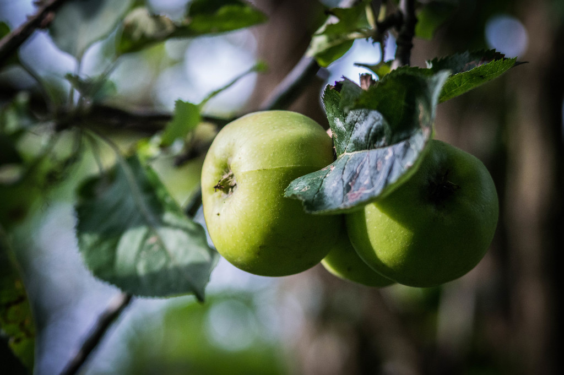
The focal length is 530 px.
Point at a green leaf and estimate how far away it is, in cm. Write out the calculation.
Pixel: (372, 140)
Edge pixels: (310, 211), (440, 71)
Size in the image = √((440 - 310)² + (211 - 71)²) = 191 px
True size ≈ 7.0 cm
Depth = focal length × true size / size in the image = 530 × 7.0 / 191 = 19.4 cm
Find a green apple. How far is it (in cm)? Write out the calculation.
Pixel: (260, 194)
Edge pixels: (261, 112), (272, 275)
Size in the image = √((272 - 261)² + (275 - 112)²) = 163 px
True size ≈ 7.4 cm
Depth = focal length × true size / size in the image = 530 × 7.4 / 163 = 24.1 cm
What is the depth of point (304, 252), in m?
0.235
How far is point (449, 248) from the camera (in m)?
0.223
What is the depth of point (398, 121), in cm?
19.4
